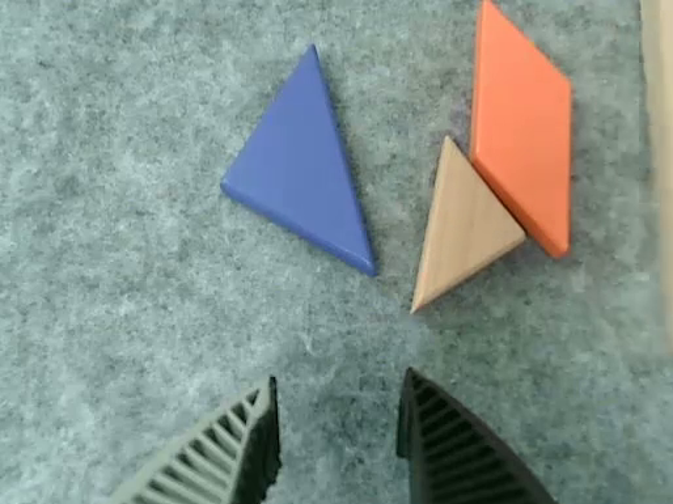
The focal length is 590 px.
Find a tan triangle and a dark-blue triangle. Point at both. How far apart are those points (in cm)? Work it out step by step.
Tan triangle: pixel (462, 229), depth ~ 14.4 cm
Dark-blue triangle: pixel (300, 162), depth ~ 15.3 cm
Difference in the image plane ~ 4.4 cm
Depth difference = 15.3 - 14.4 = 0.9 cm
Distance = sqrt(difference in the image plane**2 + depth difference**2) = sqrt(4.4**2 + 0.9**2) = 4.5 cm
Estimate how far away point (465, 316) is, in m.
0.154
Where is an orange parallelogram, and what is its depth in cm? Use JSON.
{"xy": [523, 125], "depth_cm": 15.3}
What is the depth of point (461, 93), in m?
0.165
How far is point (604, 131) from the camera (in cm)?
16.3
